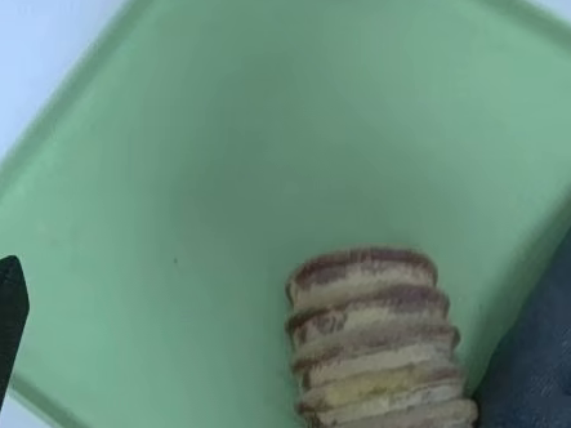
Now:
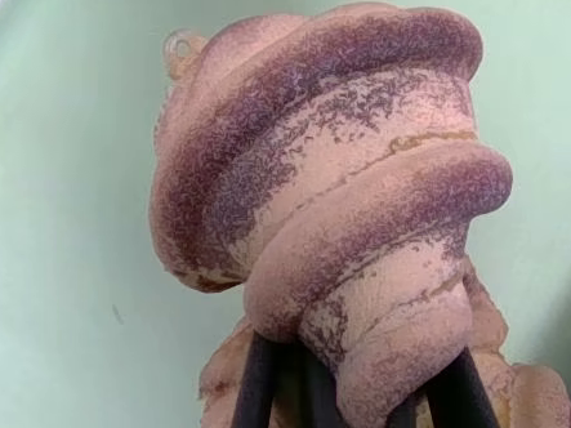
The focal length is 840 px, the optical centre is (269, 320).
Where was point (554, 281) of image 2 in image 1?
[501, 248]
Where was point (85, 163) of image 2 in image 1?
[159, 156]
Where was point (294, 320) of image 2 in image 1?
moved
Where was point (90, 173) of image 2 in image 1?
[163, 163]
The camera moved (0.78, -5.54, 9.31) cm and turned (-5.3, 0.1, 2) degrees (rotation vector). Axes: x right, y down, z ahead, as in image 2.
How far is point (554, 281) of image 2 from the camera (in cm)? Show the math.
In image 1: (501, 248)
Lens distortion: small
Without the rotation = (501, 248) rotated by (5.3, -0.1, -2) degrees = (498, 161)
Parallax in y = 161 - 281 = -120 px
Pixels from centre = 161 - 320 = -159 px
Depth = (focal length · move down - pixels from centre · move ahead) / parallax = (840 · (-5.54) - (-159) · 9.31) / (-120) = (-4653.6 - (-1480.29)) / (-120) = -3173.31 / (-120) = 26.4 cm
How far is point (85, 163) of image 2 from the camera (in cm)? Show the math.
In image 1: (159, 156)
Lens distortion: small
Without the rotation = (159, 156) rotated by (5.3, -0.1, -2) degrees = (148, 78)
Parallax in y = 78 - 163 = -85 px
Pixels from centre = 78 - 320 = -242 px
Depth = (focal length · move down - pixels from centre · move ahead) / parallax = (840 · (-5.54) - (-242) · 9.31) / (-85) = (-4653.6 - (-2253.02)) / (-85) = -2400.58 / (-85) = 28.2 cm
